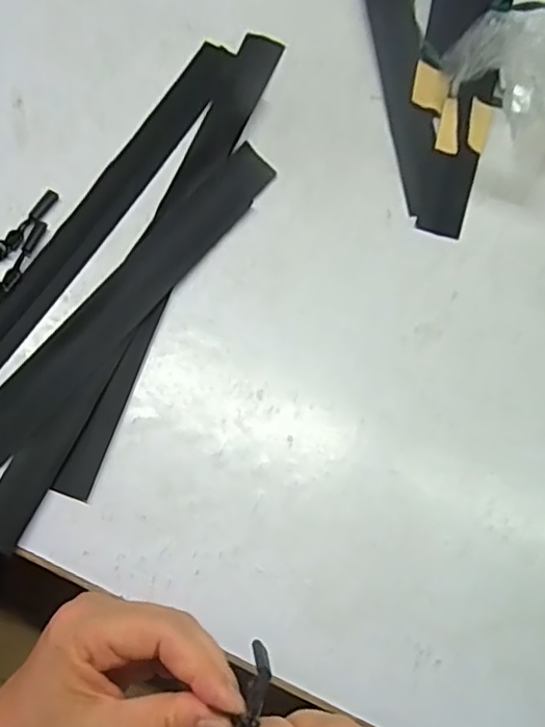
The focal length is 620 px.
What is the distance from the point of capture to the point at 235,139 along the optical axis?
0.45 meters

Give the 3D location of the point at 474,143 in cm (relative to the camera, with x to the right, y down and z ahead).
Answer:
(13.4, -14.5, 47.5)

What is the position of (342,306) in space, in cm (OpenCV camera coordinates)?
(4.3, -3.4, 43.1)

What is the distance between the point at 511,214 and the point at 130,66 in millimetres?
286

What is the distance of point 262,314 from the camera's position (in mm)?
420

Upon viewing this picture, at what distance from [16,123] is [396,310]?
29.4 centimetres

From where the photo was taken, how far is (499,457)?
1.324 feet

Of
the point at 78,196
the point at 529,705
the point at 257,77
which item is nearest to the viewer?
the point at 529,705

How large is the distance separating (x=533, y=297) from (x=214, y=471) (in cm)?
23.9

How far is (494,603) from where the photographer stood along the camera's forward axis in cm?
37.4

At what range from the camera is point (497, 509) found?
393mm

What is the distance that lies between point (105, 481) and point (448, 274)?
0.26m

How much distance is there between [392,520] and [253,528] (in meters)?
0.09

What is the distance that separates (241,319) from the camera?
416 mm

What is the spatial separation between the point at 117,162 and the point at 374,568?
1.047 feet

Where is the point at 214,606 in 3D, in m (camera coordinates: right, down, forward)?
(-0.035, 0.146, 0.352)

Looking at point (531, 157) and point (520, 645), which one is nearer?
point (520, 645)

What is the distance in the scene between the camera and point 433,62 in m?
0.49

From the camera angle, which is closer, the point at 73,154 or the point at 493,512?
the point at 493,512

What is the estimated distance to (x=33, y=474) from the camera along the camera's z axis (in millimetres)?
361

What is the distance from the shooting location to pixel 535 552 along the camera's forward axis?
1.266ft

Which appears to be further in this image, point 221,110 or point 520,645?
point 221,110

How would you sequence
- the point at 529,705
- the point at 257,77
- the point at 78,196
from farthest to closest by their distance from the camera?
the point at 257,77 > the point at 78,196 > the point at 529,705
